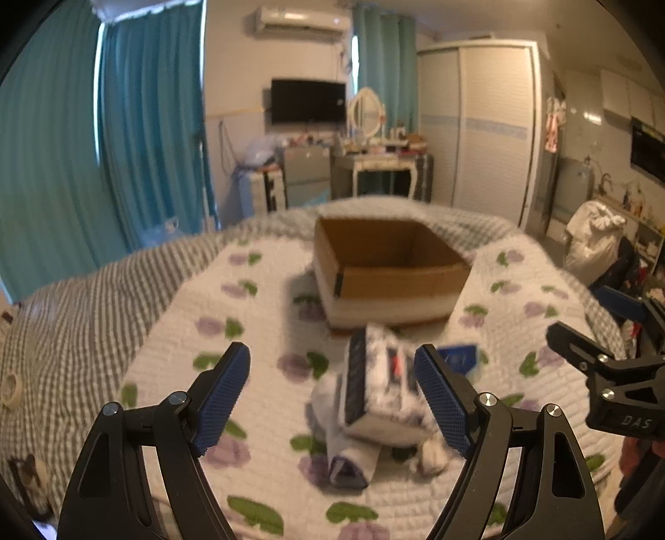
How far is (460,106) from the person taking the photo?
1.853 m

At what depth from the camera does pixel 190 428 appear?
0.061 meters

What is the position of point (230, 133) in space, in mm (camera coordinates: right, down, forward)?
(-814, -1191, 1734)

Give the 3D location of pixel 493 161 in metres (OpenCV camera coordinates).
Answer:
(1.487, -1.076, 1.805)

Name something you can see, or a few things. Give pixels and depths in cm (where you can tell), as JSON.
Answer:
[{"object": "floral quilt", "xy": [266, 374], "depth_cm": 29.0}, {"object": "grey checked bedspread", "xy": [83, 316]}, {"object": "open cardboard box", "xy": [387, 270]}, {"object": "small blue packet", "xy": [459, 357], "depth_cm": 24.8}]

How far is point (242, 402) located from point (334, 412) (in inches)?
3.75

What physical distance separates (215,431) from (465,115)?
2772 millimetres

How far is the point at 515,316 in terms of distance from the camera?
330 mm

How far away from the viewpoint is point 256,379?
0.274 meters

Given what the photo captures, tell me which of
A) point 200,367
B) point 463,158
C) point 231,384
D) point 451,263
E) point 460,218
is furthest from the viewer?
point 463,158

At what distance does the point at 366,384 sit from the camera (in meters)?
0.196

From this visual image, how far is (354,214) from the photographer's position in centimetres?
72.6

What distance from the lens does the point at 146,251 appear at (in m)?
0.471

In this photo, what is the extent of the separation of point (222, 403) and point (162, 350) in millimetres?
253

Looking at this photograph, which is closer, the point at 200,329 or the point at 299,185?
the point at 200,329

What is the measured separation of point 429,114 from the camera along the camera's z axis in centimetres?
222.9

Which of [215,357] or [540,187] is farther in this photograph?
[540,187]

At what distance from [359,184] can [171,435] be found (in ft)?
7.884
